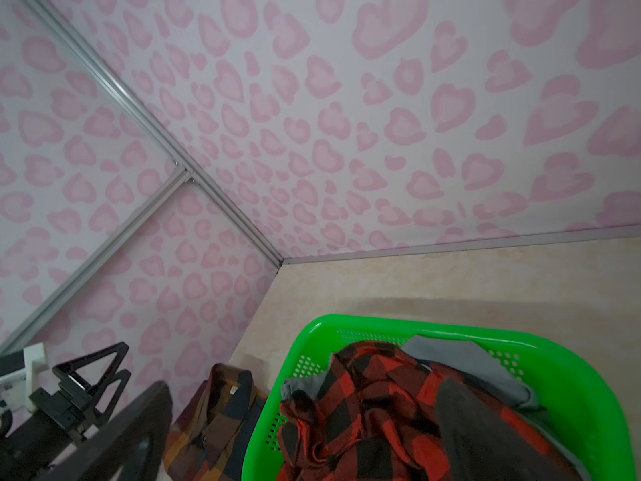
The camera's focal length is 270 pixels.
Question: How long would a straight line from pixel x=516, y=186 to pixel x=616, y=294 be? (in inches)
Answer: 6.7 in

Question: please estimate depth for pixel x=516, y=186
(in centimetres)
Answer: 43.0 cm

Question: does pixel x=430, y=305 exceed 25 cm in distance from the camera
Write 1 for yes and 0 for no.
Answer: 1

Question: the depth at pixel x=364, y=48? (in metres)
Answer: 0.381 m

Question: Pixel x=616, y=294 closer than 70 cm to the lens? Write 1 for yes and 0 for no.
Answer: 1

